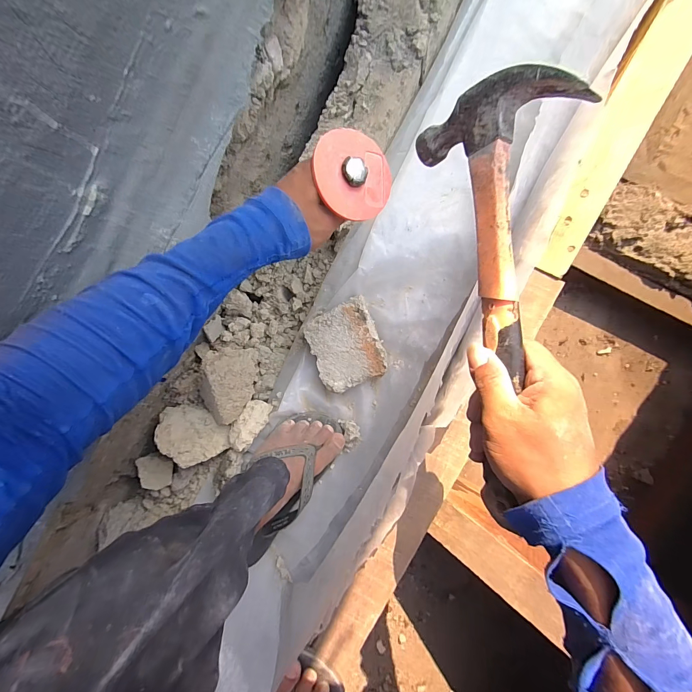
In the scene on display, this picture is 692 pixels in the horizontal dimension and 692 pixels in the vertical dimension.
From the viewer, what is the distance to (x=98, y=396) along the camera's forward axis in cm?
21.5

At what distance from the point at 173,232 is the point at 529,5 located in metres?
0.526

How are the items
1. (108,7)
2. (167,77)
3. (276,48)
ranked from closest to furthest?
(108,7), (167,77), (276,48)

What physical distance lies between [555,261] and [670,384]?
0.507 metres

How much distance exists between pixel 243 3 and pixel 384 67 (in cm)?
19.5

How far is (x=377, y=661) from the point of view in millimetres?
746

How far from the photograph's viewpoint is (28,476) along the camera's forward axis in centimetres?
18.2

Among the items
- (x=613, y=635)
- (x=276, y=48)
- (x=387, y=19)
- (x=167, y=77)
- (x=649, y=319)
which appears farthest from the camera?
(x=649, y=319)

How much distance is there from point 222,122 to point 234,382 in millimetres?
309

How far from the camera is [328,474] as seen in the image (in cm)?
49.7

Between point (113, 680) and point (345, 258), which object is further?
point (345, 258)

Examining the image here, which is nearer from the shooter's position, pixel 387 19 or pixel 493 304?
pixel 493 304

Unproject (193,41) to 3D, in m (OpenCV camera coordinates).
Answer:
(-0.119, -0.239, 0.255)

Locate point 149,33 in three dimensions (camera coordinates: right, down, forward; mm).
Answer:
(-137, -218, 227)

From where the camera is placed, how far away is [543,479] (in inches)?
7.45

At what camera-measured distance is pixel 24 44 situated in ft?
0.552

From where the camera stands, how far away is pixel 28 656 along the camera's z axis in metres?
0.127

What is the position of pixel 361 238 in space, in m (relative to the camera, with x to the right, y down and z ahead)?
(0.023, -0.152, 0.459)

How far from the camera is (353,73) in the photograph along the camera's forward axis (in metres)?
0.412

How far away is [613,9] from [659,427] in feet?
2.316

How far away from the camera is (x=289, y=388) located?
478mm

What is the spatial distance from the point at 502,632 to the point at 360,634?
0.462 meters

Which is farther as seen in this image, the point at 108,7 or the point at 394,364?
the point at 394,364
